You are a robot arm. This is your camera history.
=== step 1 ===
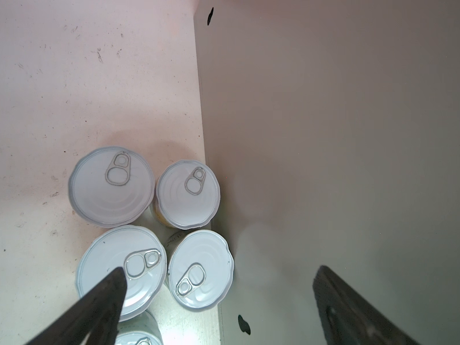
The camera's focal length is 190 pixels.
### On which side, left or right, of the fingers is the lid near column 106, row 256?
left

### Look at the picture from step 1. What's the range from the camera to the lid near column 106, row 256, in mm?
172 mm

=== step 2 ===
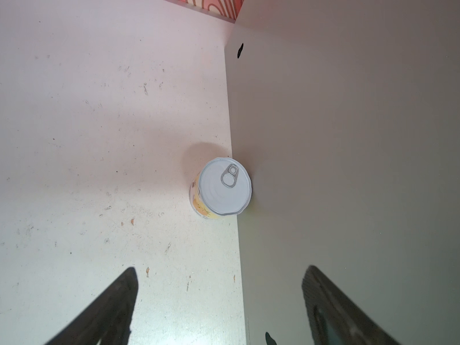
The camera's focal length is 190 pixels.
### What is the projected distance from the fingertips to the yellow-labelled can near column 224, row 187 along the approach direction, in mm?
155 mm

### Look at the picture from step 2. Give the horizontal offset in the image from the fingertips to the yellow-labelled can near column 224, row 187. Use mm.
9 mm right

